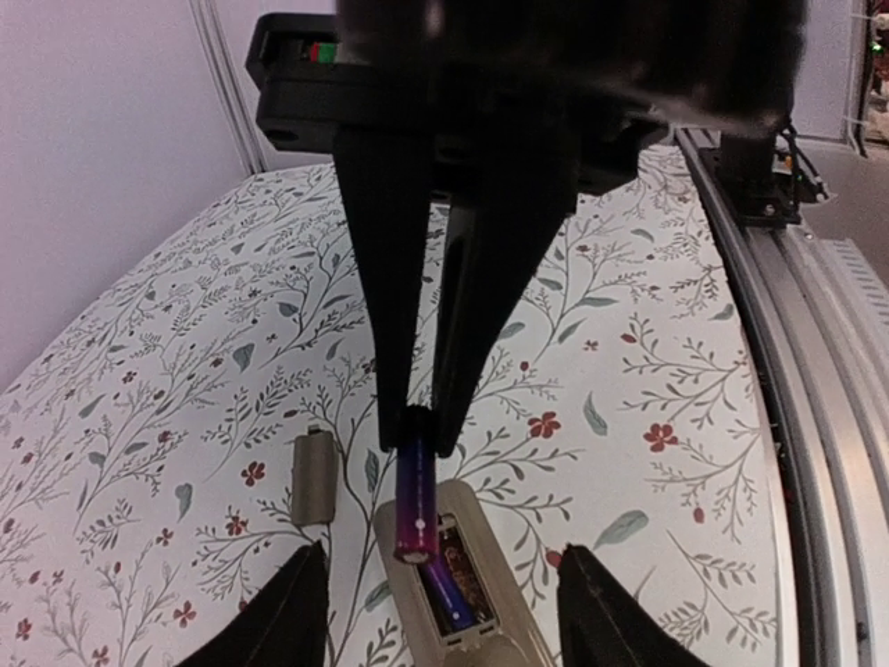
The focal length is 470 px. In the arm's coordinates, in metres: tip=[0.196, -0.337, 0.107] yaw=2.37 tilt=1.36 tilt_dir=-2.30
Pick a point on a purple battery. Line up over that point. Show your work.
Purple battery: pixel (414, 466)
Spot straight below the gripper: (442, 567)
Gap right in the image ≈ -0.006 m
Gap up in the image ≈ 0.026 m
Image right, in the arm's axes = (cos(yaw), sin(yaw)) = (cos(2.37), sin(2.37)) = (-0.717, 0.697)
Image up, in the arm's axes = (-sin(yaw), cos(yaw)) = (-0.697, -0.717)
Move = gap right × image right + gap up × image up = -0.006 × (-0.717, 0.697) + 0.026 × (-0.697, -0.717) = (-0.014, -0.023) m
Goal = tip + move = (0.196, -0.337) + (-0.014, -0.023) = (0.182, -0.360) m
Distance to move = √((-0.014)² + (-0.023)²) = 0.027 m
Lined up already (within 0.02 m)? 0.027 ≥ 0.02, so no
